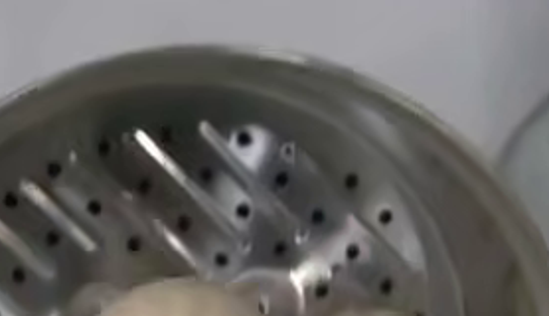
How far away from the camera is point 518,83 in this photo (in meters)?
0.503

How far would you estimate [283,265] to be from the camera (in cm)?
30.7

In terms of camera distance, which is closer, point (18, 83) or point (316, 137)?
point (316, 137)

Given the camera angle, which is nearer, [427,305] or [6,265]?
[6,265]

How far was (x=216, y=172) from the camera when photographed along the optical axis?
0.979ft

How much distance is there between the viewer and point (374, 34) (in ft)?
1.557

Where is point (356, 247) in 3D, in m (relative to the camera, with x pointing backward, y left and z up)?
(-0.316, -0.038, -0.043)

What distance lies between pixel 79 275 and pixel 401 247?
6.00 inches

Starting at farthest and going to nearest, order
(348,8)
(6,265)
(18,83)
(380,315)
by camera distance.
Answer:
(348,8) → (18,83) → (380,315) → (6,265)

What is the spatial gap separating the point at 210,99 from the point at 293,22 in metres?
0.180

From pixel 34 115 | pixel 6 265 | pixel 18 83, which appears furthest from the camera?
pixel 18 83

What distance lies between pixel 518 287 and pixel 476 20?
10.46 inches

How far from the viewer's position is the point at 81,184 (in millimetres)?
282

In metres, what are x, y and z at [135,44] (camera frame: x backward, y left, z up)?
(-0.432, 0.093, 0.074)

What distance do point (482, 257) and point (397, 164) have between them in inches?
2.13

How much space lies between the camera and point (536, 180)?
0.508 m

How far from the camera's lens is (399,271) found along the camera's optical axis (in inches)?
12.62

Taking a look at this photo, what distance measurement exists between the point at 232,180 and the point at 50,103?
106 mm

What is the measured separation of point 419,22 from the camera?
0.483 metres

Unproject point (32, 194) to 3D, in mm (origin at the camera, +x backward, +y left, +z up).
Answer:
(-276, 107, -15)

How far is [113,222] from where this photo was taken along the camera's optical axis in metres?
0.286

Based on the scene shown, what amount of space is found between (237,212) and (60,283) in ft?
0.288

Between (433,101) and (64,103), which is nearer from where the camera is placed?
(64,103)
